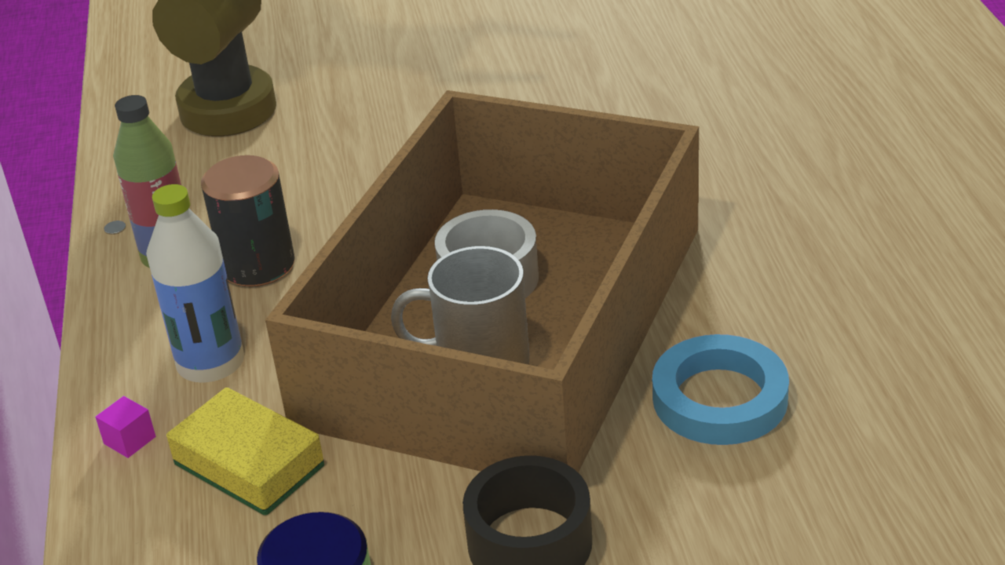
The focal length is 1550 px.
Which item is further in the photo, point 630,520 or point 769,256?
point 769,256

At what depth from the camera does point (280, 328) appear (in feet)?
4.19

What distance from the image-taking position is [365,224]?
1.40 metres

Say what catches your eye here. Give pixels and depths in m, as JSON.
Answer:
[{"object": "coin", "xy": [115, 227], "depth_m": 1.611}]

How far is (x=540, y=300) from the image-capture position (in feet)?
4.80

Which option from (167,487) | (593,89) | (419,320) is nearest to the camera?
(167,487)

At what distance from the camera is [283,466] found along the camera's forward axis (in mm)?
1263

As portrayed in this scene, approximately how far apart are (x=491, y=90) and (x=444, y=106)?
0.26 m

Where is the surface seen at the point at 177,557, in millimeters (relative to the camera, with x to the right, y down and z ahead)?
(-259, 219, 1239)

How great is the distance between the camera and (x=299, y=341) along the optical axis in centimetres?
127.9

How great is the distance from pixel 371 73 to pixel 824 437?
78.0 cm

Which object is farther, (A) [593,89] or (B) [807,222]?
(A) [593,89]

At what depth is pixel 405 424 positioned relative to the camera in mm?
1291

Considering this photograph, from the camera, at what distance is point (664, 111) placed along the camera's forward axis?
5.642ft

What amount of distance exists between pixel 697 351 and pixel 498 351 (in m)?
0.17

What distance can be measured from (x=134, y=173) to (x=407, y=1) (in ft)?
1.97

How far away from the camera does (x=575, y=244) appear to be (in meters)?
1.53

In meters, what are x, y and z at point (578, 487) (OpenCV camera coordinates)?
(0.059, 0.159, 1.201)
